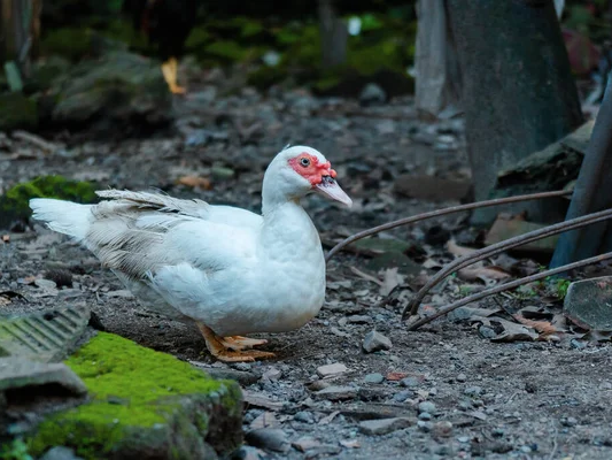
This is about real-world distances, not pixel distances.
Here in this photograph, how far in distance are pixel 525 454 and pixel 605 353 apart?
122 cm

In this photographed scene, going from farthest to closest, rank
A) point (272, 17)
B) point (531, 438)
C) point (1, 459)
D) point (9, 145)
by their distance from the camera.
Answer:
point (272, 17)
point (9, 145)
point (531, 438)
point (1, 459)

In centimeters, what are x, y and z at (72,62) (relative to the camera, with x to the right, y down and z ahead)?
(-288, -206, 1297)

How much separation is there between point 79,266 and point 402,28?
1082cm

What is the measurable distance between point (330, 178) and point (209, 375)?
1.16 m

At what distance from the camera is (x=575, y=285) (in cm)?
489

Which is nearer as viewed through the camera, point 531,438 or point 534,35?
point 531,438

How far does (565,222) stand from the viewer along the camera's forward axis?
480 cm

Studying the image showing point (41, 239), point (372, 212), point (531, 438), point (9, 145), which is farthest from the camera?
point (9, 145)

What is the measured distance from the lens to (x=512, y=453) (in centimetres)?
328

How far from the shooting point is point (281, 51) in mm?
15086

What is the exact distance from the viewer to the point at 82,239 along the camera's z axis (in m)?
4.57

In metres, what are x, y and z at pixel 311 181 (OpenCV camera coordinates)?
(0.02, -0.19, 4.18)

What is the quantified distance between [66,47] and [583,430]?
11.8 m

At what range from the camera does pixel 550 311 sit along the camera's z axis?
5130 millimetres

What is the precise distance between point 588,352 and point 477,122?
2733 millimetres

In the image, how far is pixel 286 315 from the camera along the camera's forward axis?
4031 mm

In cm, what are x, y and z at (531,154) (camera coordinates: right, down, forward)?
(139, -46, 649)

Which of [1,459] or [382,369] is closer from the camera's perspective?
[1,459]

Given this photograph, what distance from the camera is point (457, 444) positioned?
336 centimetres

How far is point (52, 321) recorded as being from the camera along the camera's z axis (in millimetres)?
3589

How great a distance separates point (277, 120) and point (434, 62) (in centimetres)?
368

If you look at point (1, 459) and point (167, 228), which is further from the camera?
point (167, 228)
